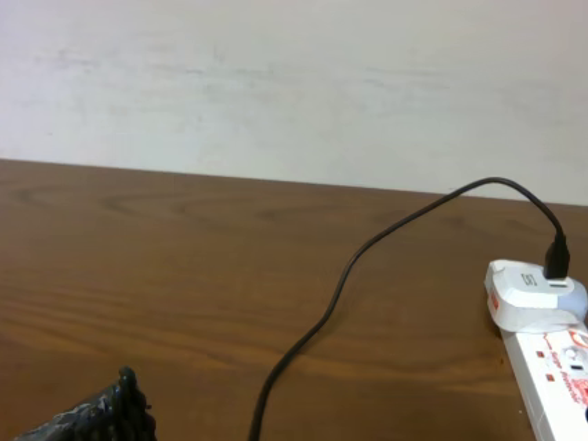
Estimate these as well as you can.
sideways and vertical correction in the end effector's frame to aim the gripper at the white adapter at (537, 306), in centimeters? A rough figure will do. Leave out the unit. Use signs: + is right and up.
13, -10
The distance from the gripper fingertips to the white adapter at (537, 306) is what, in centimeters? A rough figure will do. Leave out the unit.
26
